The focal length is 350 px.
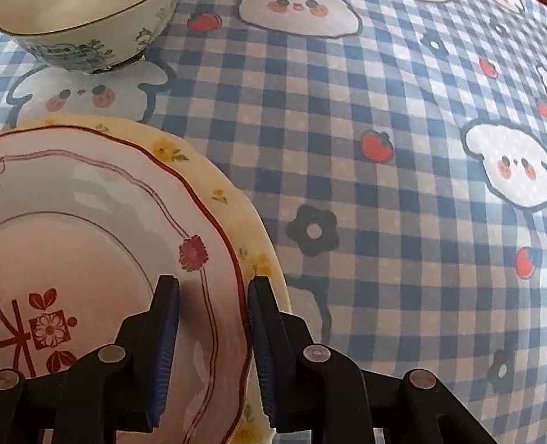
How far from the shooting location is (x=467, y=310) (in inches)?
7.42

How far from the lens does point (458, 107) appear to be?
0.239 meters

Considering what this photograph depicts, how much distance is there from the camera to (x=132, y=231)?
123 mm

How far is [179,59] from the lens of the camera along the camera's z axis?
0.699ft

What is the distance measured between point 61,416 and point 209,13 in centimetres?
27.0

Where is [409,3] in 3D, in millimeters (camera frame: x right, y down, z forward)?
(145, -208, 277)

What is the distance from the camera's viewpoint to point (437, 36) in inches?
10.48

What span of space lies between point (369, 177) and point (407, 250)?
4.9cm

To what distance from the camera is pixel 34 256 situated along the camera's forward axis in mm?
117

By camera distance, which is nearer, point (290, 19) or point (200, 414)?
point (200, 414)

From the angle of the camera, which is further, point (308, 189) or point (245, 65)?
point (245, 65)

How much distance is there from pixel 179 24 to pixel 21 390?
25.3 cm

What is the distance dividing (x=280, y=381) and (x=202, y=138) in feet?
0.509

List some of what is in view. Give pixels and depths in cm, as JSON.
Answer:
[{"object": "blue checked tablecloth", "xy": [413, 151], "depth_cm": 21.6}, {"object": "cream plate", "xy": [215, 174], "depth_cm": 14.2}]

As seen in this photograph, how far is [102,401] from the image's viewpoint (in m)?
0.058

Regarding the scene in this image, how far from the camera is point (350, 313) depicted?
178 millimetres

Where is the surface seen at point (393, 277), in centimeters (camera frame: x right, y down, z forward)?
(6.8, 3.1, 18.8)

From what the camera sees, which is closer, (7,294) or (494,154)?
(7,294)
